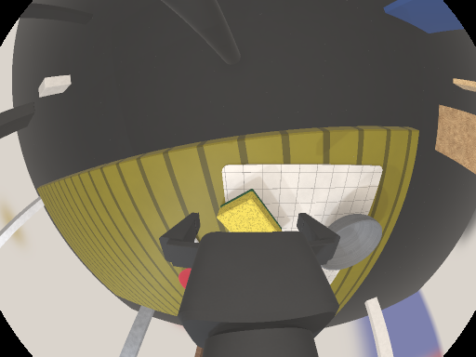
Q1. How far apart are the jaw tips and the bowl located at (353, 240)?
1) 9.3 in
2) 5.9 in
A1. 1

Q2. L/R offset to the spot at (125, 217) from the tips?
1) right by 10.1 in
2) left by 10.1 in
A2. 2

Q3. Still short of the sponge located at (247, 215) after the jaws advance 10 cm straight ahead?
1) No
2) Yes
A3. 1

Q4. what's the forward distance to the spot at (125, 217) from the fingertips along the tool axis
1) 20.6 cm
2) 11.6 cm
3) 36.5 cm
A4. 2

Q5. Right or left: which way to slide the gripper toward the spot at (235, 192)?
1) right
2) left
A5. 2

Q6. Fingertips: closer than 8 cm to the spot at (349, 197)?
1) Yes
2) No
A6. 2

